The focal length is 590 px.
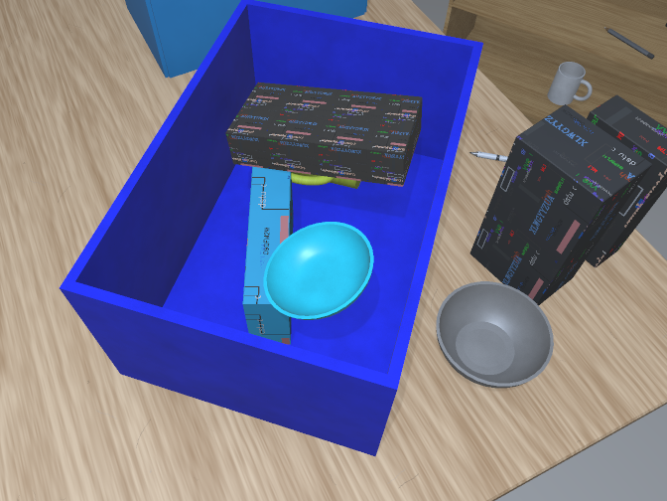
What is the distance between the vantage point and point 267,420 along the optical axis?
55.7 cm

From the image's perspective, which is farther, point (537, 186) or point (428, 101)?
point (428, 101)

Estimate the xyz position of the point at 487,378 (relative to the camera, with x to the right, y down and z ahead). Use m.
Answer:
(0.148, 0.123, 0.581)

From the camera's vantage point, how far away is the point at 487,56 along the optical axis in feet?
5.63

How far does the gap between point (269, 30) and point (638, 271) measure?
48.2 centimetres

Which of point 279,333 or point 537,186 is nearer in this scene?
point 537,186

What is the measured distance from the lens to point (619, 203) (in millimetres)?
529

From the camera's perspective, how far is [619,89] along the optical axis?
1.65m

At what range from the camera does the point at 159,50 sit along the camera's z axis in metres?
0.78

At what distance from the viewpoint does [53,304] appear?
2.033 feet

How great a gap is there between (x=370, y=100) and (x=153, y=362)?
330mm

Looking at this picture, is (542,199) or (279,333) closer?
(542,199)

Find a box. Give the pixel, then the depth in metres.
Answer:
(328, 132), 0.577 metres

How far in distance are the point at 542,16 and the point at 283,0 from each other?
872 millimetres

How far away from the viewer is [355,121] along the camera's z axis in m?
0.58

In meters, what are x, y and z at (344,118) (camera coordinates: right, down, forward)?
(0.011, -0.130, 0.590)

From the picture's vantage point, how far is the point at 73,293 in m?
0.44

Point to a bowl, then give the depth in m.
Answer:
[494, 334], 0.612 m

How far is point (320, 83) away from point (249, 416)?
0.38m
